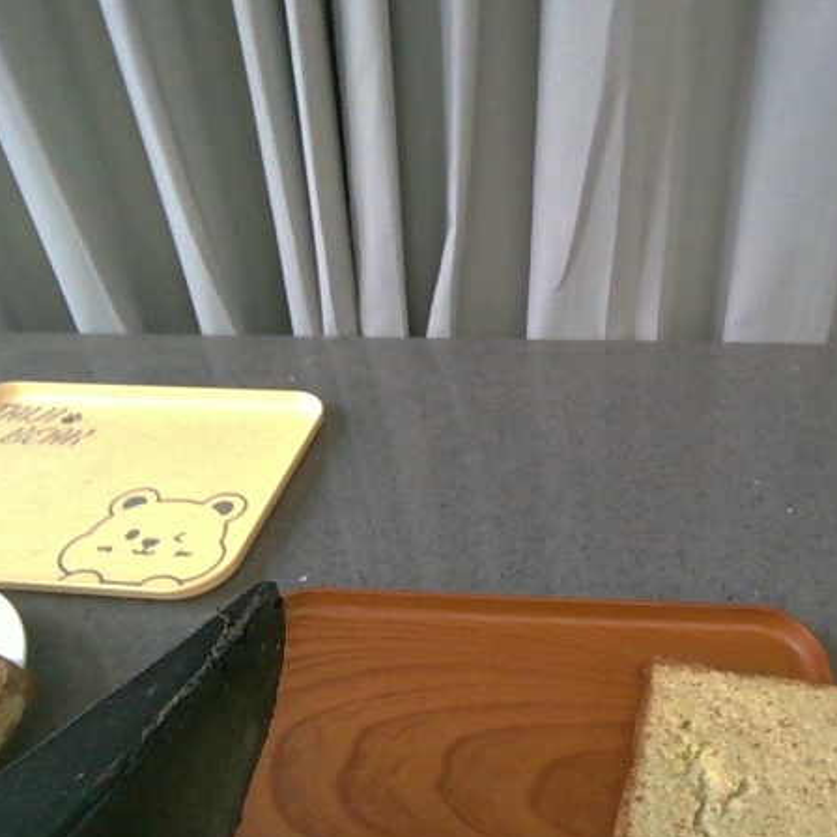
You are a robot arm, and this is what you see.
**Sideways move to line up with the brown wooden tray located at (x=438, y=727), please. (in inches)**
2.1 inches to the left.

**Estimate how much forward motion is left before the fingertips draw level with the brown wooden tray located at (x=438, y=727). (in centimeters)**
~16.2 centimeters.

